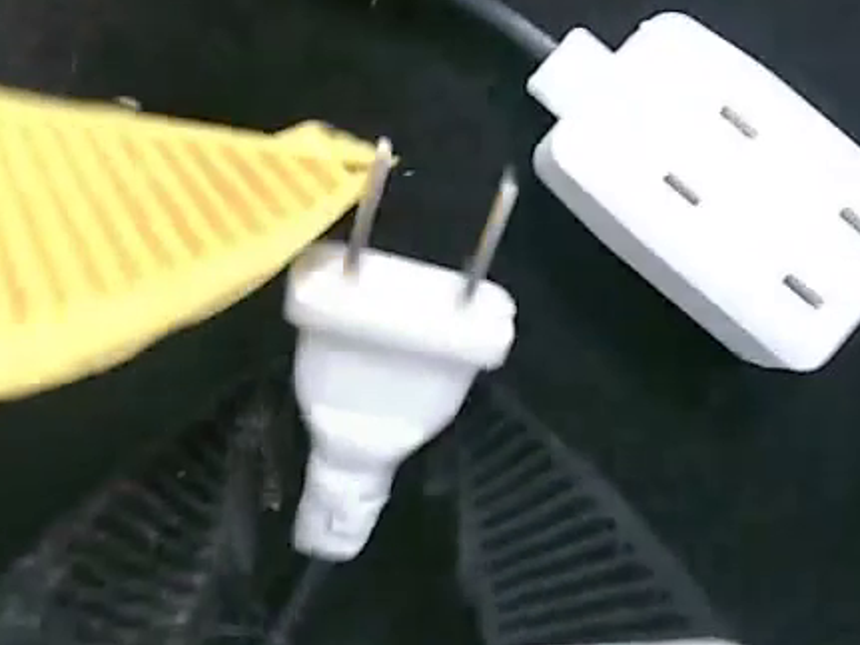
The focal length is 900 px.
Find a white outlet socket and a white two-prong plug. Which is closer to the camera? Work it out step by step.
White outlet socket: at (735, 194), depth ≈ 12.6 cm
White two-prong plug: at (392, 344), depth ≈ 10.3 cm
Comparison: 10.3 < 12.6
Answer: white two-prong plug
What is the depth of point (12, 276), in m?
0.066
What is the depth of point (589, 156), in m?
0.128
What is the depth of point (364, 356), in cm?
10.5
